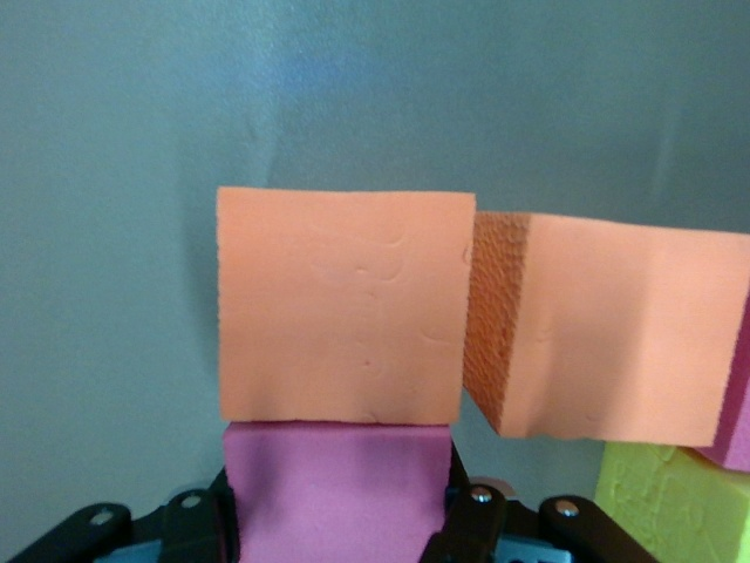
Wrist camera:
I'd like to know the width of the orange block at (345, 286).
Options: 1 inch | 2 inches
2 inches
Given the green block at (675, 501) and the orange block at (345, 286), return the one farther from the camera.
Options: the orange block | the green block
the green block
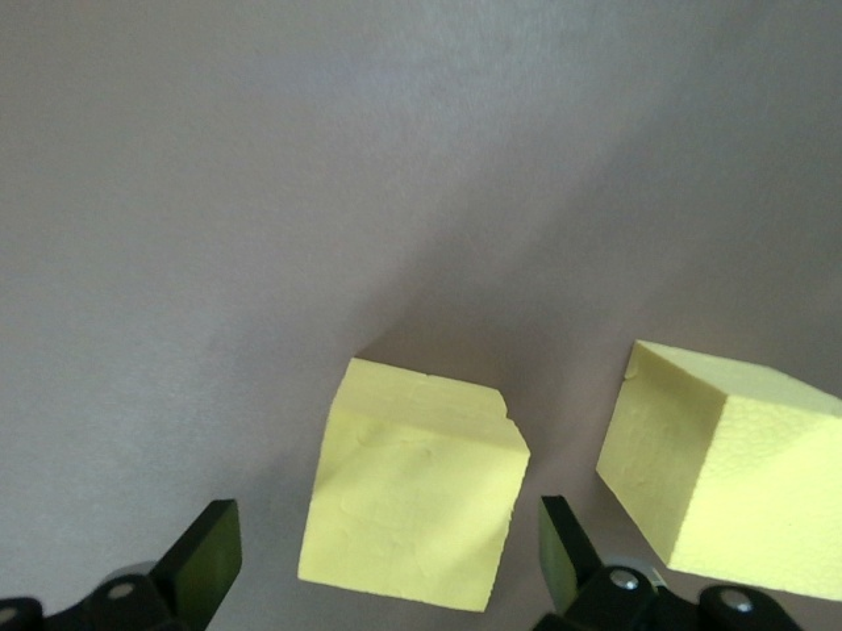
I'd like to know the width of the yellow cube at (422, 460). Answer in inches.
2 inches.
